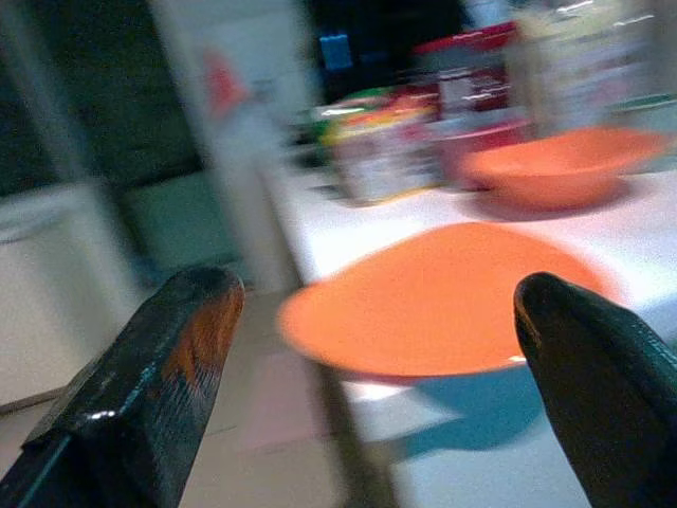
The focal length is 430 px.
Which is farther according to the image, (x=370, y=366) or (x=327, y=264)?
(x=327, y=264)

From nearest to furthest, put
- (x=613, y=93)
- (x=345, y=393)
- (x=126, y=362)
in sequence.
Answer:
(x=126, y=362) < (x=345, y=393) < (x=613, y=93)

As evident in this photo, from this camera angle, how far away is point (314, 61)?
87.8 cm

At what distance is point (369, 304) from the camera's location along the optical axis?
363 mm

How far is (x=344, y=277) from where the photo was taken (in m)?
0.412

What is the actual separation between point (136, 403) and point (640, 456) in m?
0.072

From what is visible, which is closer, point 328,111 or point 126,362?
point 126,362

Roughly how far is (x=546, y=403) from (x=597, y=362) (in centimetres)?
2.3

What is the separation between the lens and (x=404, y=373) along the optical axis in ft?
0.860

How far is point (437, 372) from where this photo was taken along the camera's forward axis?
252 millimetres

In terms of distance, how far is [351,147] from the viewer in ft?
2.110

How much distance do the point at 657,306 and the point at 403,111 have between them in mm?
474

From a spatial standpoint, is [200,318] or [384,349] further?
[384,349]

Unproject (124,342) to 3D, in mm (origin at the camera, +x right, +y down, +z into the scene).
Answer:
(-34, 14, 66)

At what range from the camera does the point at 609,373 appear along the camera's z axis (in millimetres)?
66

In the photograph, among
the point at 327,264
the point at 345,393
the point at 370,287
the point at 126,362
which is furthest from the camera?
the point at 327,264

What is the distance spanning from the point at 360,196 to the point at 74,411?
2.039 ft

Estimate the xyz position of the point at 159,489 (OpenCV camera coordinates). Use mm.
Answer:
(-28, 36, 65)

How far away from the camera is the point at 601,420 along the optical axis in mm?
69

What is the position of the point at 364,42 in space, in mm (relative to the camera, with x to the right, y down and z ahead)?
(42, -393, 786)

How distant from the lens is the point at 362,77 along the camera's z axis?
795 mm

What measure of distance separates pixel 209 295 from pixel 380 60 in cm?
80.5

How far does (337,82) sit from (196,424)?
80.0 centimetres
